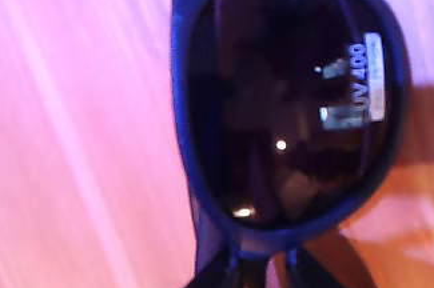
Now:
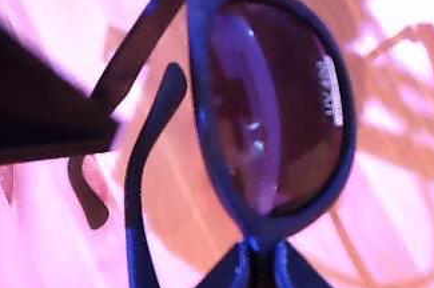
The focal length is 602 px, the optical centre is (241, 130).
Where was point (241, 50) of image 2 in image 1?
moved
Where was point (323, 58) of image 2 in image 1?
moved
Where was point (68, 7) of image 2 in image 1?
out of view
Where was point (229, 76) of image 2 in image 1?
moved
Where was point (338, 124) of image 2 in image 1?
moved
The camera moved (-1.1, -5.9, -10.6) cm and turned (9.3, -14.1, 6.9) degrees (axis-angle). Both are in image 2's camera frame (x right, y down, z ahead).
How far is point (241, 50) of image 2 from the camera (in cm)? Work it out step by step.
In image 1: it moved, so can't triangulate
Depth by eye ≈ 14.1 cm
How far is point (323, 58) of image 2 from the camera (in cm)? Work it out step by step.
In image 1: it moved, so can't triangulate
Depth by eye ≈ 15.2 cm
